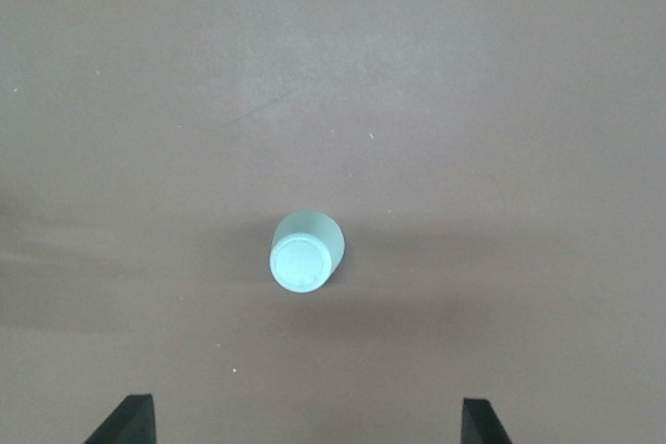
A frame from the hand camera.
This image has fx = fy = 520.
Would you say the light blue cup @ 308,251 is less than 200 mm from the gripper's fingertips?
nope

